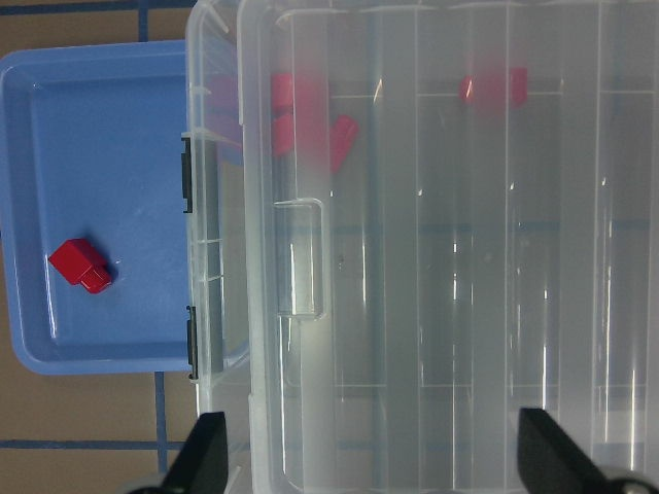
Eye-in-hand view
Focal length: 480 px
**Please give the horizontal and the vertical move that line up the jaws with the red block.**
left by 26.7 cm, up by 0.6 cm

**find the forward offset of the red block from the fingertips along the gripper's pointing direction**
31.9 cm

